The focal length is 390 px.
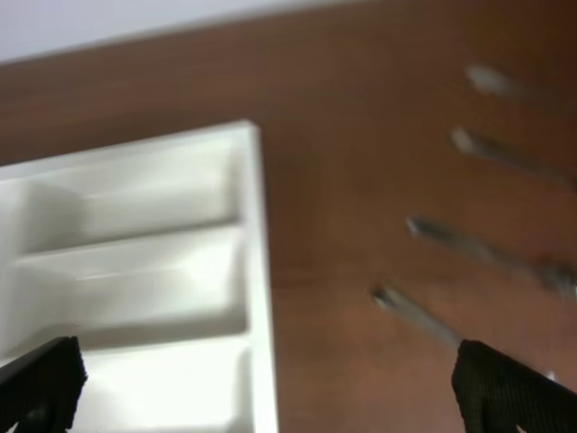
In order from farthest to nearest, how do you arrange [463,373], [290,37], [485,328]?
[290,37]
[485,328]
[463,373]

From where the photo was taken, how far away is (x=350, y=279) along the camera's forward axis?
1.213ft

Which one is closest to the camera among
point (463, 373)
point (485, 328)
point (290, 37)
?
point (463, 373)

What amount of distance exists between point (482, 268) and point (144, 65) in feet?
1.56

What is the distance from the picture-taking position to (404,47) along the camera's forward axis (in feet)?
1.55

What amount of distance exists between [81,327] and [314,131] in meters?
0.32

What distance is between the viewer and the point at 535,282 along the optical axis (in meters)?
0.35

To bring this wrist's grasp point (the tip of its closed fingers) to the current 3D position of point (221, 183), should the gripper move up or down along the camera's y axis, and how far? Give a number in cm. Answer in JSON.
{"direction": "up", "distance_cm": 7.1}

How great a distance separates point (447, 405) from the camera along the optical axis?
32.0 centimetres

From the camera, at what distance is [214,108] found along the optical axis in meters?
0.47

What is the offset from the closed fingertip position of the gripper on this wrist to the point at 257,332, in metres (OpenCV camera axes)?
(-0.019, 0.060, 0.222)

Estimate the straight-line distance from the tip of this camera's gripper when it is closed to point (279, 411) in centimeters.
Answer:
27.1

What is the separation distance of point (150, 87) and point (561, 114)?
472 mm

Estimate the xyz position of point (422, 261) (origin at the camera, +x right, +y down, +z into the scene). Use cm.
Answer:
(12.3, 4.2, 36.9)

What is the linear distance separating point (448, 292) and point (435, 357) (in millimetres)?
58

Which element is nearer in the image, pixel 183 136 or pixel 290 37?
pixel 183 136

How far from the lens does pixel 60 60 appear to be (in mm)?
545

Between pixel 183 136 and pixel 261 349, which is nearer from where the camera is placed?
pixel 261 349

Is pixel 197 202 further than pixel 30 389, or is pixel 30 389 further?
pixel 197 202

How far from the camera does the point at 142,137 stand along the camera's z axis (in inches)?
18.43

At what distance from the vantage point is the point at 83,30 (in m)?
0.54

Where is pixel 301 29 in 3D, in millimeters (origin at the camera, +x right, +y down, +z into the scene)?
(16, -244, 507)

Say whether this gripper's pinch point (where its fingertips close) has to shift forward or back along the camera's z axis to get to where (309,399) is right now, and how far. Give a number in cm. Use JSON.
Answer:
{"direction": "forward", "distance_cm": 23.8}

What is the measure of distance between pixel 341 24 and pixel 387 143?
189mm

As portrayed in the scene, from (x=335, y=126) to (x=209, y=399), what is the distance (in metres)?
0.30

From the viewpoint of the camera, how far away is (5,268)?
374 mm

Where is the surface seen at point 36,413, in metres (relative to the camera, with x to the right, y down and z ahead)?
(-0.052, 0.041, 0.077)
